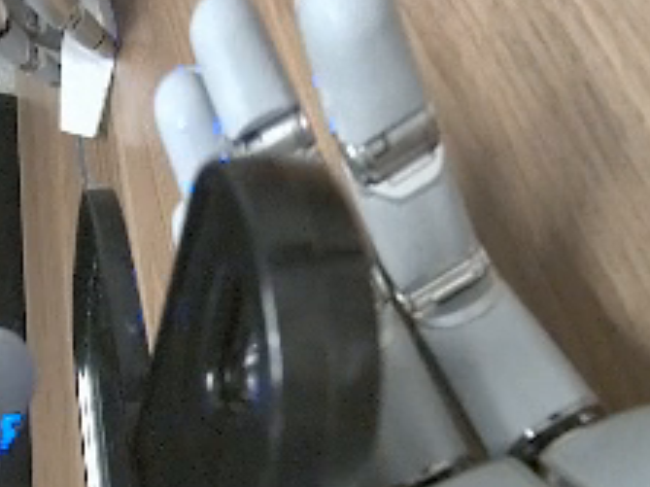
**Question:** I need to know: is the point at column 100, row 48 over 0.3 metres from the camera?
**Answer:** Yes.

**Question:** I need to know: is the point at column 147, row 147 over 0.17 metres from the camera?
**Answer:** Yes.

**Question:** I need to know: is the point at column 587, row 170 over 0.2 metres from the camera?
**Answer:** No.

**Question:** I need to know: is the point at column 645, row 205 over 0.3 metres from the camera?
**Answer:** No.

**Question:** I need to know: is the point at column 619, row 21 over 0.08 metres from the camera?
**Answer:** Yes.

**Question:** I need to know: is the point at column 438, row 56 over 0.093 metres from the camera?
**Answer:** Yes.

